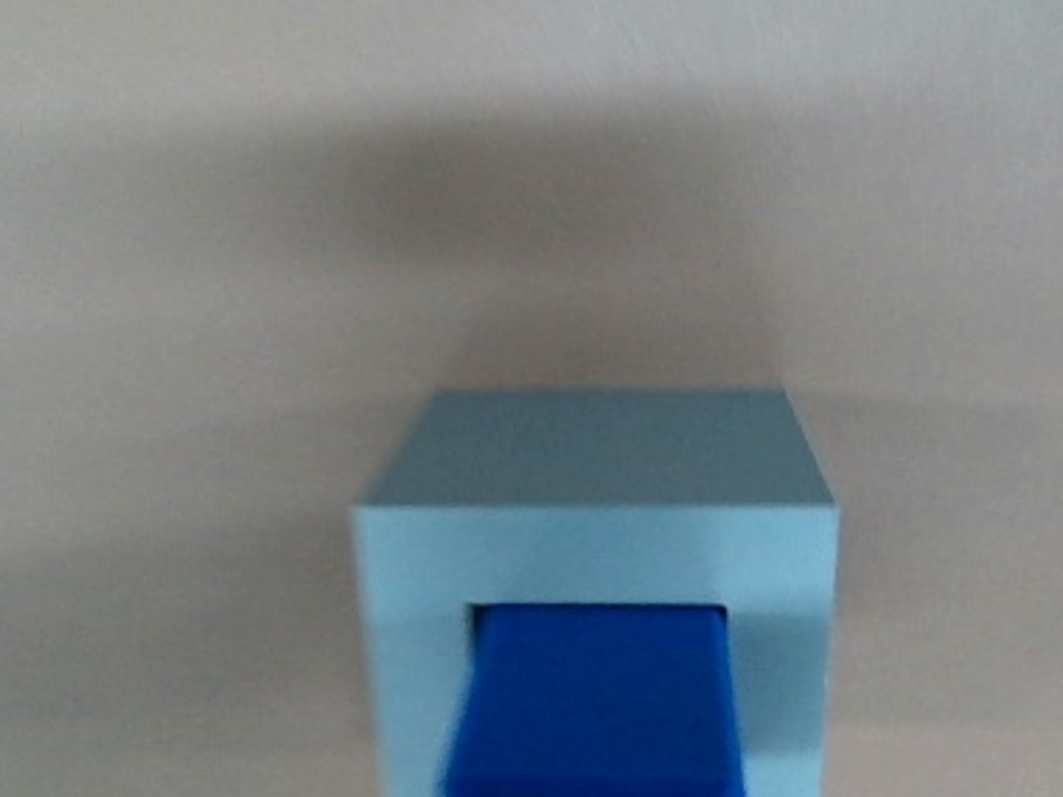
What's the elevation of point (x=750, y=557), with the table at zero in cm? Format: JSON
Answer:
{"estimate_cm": 7.9}
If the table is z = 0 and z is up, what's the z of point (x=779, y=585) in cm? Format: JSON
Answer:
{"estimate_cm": 7.9}
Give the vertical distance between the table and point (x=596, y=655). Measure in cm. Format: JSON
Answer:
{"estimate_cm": 9.5}
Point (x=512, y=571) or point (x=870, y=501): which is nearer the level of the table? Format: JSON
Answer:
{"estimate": "point (x=870, y=501)"}
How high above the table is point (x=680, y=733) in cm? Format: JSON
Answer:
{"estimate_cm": 11.9}
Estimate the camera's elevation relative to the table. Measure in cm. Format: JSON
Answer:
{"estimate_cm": 26.5}
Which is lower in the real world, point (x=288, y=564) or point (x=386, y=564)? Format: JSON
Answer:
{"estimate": "point (x=288, y=564)"}
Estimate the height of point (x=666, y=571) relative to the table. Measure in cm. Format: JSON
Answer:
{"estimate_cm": 7.9}
